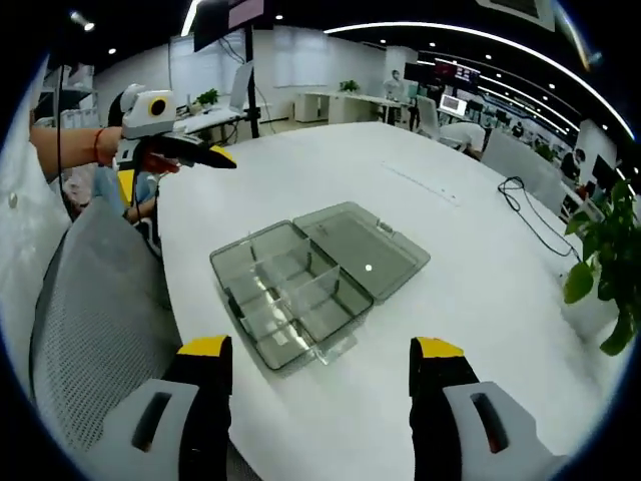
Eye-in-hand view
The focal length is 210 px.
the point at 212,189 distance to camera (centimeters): 44.2
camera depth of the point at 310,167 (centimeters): 51.7
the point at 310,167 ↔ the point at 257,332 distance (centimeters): 43.4
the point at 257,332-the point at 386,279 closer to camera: point at 257,332
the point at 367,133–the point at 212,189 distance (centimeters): 71.0
